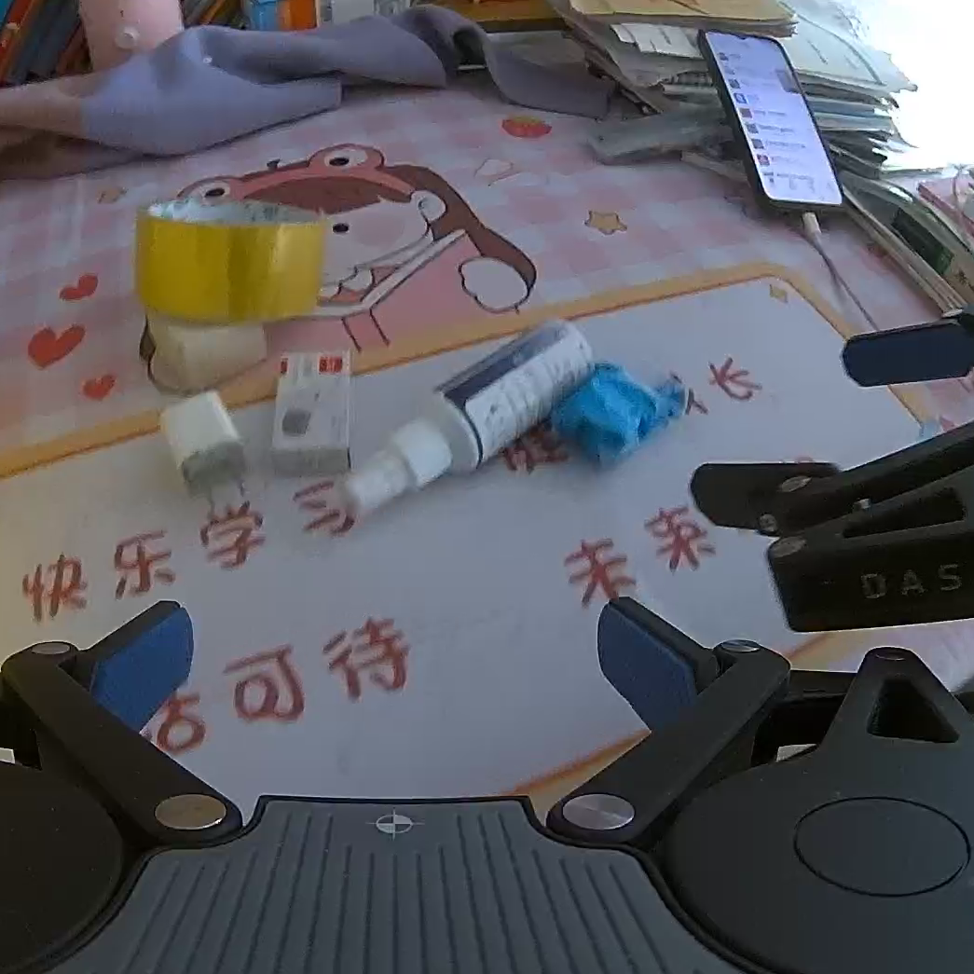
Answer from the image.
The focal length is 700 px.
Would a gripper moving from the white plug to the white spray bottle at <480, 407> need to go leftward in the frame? No.
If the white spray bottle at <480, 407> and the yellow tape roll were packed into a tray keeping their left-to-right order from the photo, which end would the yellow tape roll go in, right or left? Left.
